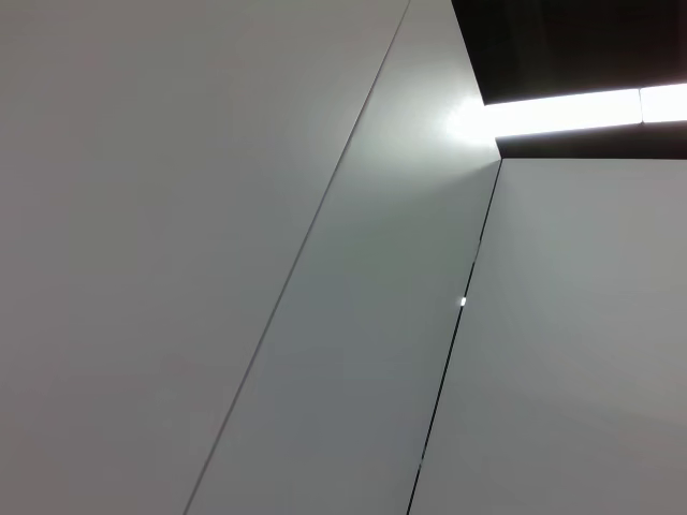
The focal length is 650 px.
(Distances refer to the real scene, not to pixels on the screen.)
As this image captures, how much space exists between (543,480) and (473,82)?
58.4 centimetres

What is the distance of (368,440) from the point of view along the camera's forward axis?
72.6 centimetres

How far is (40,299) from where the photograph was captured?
0.38m

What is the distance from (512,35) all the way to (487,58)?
170 mm

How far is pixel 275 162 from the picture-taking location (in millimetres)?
567

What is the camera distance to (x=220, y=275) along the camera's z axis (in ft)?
1.67

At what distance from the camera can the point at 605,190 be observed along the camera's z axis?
99.4 centimetres

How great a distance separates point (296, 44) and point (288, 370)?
0.29 meters

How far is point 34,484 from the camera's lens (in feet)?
1.23

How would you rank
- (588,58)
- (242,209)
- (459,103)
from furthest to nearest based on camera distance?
(588,58)
(459,103)
(242,209)

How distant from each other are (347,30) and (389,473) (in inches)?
19.64

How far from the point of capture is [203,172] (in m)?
0.49

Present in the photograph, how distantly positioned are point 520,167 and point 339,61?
0.55 meters

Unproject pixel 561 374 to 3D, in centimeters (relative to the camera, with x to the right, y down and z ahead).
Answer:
(28.8, 14.7, 84.1)

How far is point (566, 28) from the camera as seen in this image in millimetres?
2594

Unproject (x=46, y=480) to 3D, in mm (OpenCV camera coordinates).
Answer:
(-167, 127, 382)

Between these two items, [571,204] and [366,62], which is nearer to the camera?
[366,62]

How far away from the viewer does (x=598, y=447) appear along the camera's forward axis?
2.514 feet

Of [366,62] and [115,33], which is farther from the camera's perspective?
[366,62]

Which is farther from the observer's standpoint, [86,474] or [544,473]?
[544,473]

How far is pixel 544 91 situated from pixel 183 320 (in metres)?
2.76

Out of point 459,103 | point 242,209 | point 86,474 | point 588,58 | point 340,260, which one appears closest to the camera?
point 86,474

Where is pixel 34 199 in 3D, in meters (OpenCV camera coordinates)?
(-0.171, -0.035, 0.375)
